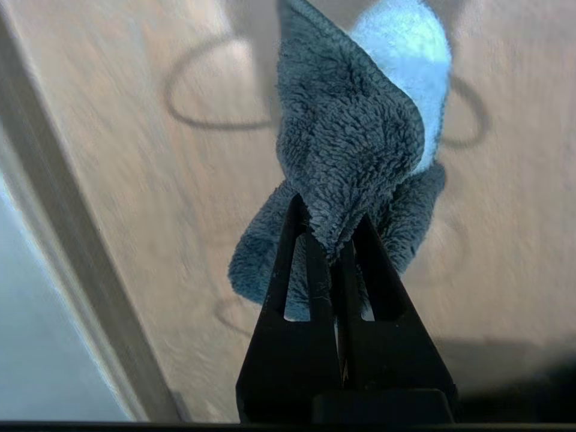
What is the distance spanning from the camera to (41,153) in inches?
15.68

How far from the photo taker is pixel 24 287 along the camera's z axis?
0.40 meters

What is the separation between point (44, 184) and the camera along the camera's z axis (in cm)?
40.3

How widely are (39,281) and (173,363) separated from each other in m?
0.26

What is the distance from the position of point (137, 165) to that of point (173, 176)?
0.04 m

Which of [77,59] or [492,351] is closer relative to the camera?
[77,59]

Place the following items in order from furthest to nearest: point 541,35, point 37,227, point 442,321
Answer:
point 442,321, point 37,227, point 541,35

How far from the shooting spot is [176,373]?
0.61 m

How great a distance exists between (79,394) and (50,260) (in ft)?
0.58

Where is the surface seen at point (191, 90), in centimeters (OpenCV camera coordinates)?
(-9.0, -11.8, 37.1)

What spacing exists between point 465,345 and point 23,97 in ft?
1.90

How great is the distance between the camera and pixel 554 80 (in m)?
0.33

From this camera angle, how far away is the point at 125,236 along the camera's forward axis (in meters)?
0.48

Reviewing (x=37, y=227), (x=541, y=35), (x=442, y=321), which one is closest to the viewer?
(x=541, y=35)

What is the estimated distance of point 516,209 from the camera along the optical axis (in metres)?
0.40

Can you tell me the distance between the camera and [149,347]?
0.59 meters

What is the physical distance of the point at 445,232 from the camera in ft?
1.38

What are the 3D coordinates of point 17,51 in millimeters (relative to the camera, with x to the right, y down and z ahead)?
(-251, -153, 369)

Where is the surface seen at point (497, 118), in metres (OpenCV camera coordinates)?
(0.189, -0.088, 0.352)

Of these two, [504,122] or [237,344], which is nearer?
[504,122]

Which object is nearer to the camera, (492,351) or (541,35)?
(541,35)

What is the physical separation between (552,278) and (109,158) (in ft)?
1.66

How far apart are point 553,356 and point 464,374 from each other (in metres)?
0.11
